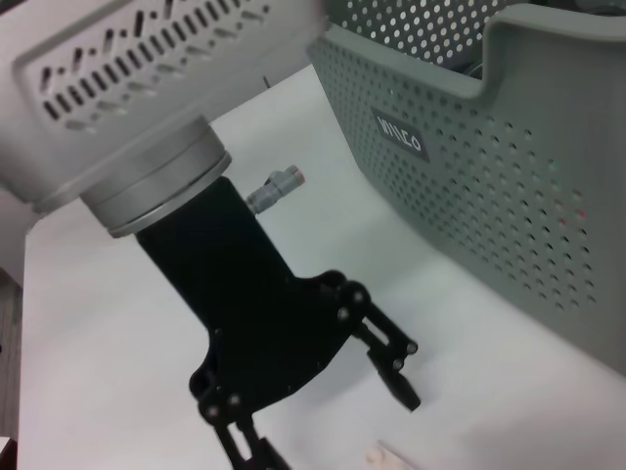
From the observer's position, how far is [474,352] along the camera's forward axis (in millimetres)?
326

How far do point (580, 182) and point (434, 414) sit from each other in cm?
14.9

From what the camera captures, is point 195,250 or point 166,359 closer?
point 195,250

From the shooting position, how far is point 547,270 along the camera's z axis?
0.899ft

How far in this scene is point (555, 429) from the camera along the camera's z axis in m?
0.280

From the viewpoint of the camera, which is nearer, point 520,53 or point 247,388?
point 520,53

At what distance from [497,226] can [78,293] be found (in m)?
0.386

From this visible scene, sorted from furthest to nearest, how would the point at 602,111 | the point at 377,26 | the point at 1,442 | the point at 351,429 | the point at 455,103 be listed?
the point at 1,442 > the point at 377,26 > the point at 351,429 > the point at 455,103 > the point at 602,111

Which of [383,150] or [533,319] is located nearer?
[533,319]

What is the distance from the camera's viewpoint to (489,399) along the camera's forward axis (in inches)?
11.92

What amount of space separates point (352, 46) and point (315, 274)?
6.77 inches

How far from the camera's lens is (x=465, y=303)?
1.159ft

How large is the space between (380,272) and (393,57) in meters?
0.162

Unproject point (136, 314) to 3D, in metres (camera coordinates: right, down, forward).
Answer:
(-0.145, 0.061, 0.471)

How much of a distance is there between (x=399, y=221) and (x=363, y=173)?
6.6 cm

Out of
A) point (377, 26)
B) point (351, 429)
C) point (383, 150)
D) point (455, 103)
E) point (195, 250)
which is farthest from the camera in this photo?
point (377, 26)

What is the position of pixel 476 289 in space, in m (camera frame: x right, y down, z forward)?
(0.094, 0.031, 0.357)

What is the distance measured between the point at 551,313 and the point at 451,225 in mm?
72

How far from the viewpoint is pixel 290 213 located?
0.491 metres

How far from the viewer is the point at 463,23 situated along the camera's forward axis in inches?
20.00

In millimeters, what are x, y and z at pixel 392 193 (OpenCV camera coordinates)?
(51, -31, 411)

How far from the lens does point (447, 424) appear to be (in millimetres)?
301

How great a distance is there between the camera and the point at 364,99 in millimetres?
350
